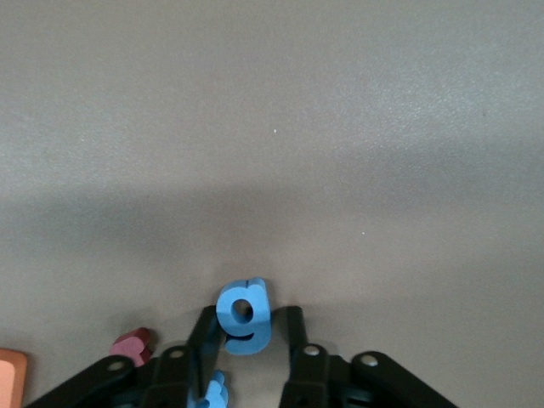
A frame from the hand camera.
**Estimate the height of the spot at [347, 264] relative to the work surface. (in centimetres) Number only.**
0.0

